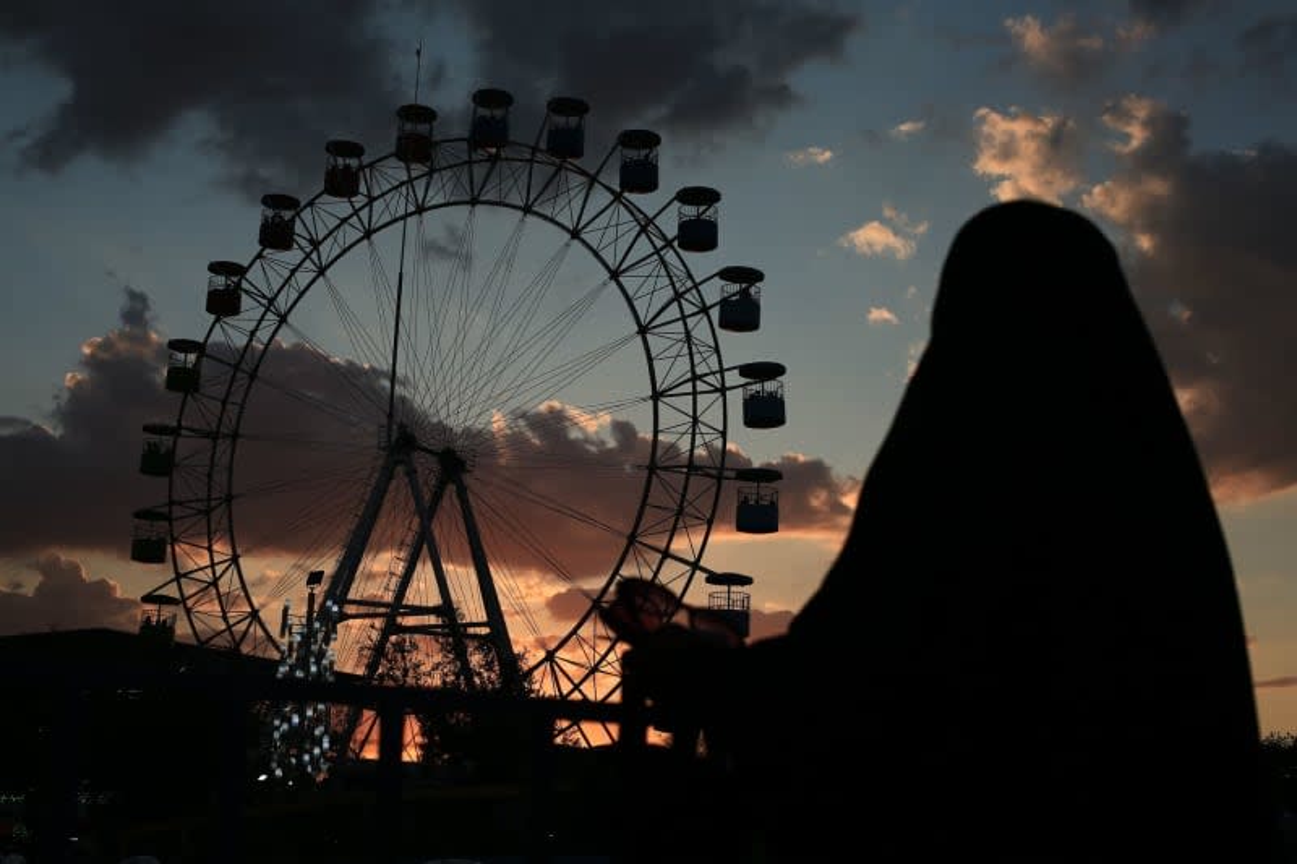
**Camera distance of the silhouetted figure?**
254 centimeters

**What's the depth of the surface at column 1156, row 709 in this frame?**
258 centimeters

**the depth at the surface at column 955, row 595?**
256 centimeters

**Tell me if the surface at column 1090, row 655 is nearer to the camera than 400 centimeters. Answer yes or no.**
yes

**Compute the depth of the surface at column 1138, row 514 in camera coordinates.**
261 centimeters

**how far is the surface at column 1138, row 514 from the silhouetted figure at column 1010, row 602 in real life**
20 centimeters

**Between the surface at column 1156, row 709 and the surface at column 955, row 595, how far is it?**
28 centimeters

